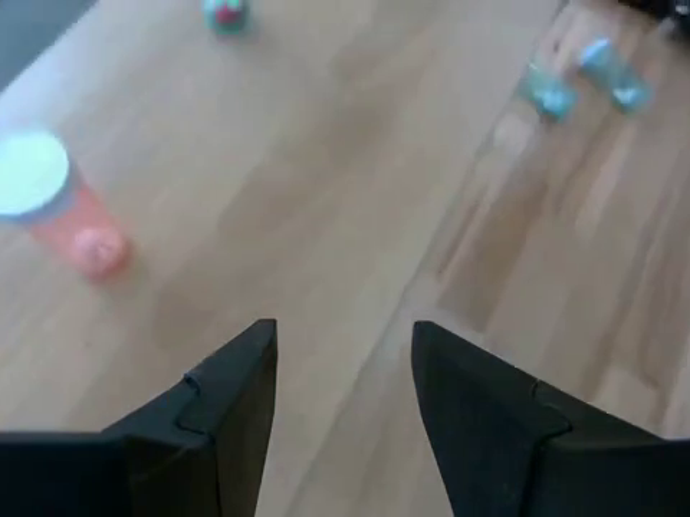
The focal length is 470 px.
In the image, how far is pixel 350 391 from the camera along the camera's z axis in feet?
0.55

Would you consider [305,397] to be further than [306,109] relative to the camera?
No

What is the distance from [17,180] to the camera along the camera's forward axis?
0.12 metres

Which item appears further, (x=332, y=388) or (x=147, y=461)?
(x=332, y=388)

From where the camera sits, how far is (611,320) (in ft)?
1.15

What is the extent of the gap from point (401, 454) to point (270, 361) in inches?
9.62

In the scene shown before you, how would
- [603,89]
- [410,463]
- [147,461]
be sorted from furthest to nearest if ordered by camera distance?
1. [603,89]
2. [410,463]
3. [147,461]

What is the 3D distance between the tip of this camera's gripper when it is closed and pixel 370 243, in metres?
0.08

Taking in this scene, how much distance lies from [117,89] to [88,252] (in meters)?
0.09

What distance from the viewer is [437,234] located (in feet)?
0.64

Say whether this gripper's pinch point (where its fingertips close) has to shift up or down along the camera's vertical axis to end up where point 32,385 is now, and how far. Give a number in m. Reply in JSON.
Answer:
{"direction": "down", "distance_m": 0.025}

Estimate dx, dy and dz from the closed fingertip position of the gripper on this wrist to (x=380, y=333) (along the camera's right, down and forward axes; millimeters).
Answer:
(11, 8, 67)

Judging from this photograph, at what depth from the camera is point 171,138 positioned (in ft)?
0.64

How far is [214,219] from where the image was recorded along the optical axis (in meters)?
0.18

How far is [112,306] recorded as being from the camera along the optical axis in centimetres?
16.8

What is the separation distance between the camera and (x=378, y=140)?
0.678ft

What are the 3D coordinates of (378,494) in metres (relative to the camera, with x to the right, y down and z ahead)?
(0.021, 0.148, 0.292)

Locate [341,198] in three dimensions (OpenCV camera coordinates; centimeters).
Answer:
(-0.2, -2.5, 19.5)

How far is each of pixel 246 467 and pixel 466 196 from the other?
333 millimetres

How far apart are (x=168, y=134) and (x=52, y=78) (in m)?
0.06

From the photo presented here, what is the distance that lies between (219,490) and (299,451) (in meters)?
0.11

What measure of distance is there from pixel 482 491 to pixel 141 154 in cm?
17.7

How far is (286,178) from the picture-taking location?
0.639ft

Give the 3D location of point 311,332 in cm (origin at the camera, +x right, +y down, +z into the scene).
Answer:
(-1.3, 2.8, 17.4)

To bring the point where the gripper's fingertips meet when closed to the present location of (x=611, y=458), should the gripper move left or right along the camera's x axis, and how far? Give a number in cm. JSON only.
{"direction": "right", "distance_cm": 2.6}

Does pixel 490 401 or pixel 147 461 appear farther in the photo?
pixel 490 401

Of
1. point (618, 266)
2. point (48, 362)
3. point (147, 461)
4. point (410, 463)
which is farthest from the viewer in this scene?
point (618, 266)
